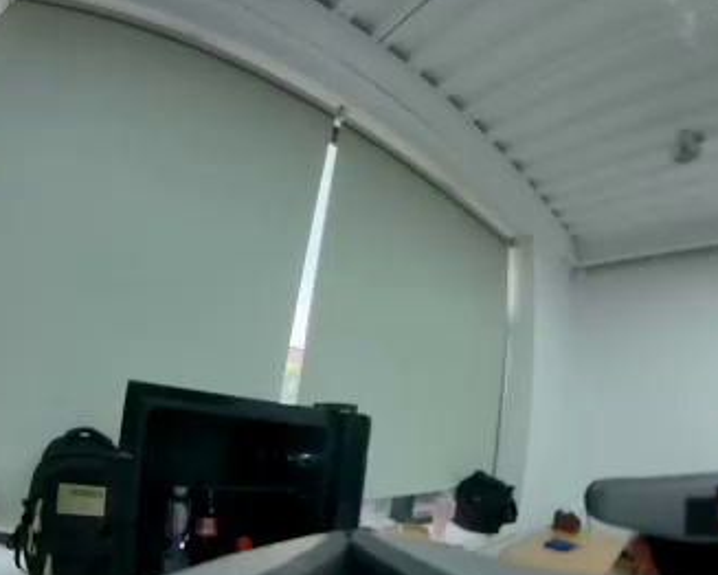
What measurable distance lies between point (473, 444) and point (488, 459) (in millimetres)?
275

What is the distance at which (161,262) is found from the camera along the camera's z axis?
115.3 centimetres

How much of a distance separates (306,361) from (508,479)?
1.974 meters

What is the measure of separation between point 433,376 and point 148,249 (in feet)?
5.469

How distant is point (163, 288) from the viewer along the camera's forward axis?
1.134 metres

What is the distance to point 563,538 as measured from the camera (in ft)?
4.847

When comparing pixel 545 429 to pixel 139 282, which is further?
pixel 545 429

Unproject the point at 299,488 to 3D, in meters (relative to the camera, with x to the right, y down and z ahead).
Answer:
(-0.119, 0.405, 0.580)

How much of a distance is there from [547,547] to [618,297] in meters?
2.756

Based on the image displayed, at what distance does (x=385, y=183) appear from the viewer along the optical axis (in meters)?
2.074

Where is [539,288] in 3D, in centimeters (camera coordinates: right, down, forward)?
(156.9, -3.9, 277.2)

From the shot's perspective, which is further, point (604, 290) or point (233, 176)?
point (604, 290)

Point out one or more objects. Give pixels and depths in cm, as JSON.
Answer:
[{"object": "black backpack", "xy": [71, 514], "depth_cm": 61.3}]

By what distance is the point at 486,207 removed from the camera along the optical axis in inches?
104.40

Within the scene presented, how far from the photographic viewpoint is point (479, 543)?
65.04 inches

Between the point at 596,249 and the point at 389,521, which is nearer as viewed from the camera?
the point at 389,521

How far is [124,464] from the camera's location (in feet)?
1.281

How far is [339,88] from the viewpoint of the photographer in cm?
185.0
